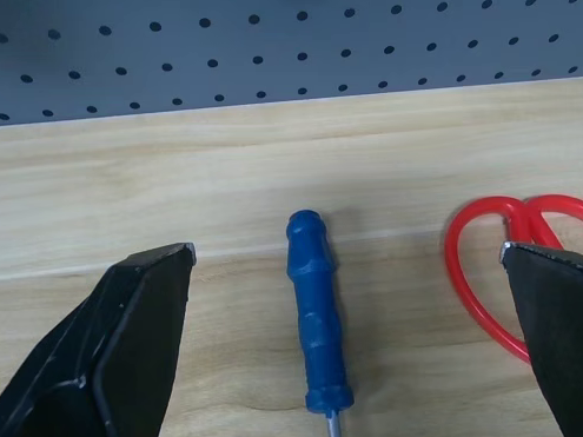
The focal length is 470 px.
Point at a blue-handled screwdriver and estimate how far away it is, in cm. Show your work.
Position in the image: (318, 311)
Edge pixels: (302, 348), (342, 342)
Apparent size = sqrt((342 - 302)**2 + (348 - 342)**2) = 40 px
True size ~ 1.6 cm
Depth = focal length * true size / apparent size = 470 * 1.6 / 40 = 18.8 cm
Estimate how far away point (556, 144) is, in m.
0.257
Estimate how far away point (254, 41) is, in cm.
23.9
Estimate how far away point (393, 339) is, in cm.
19.8
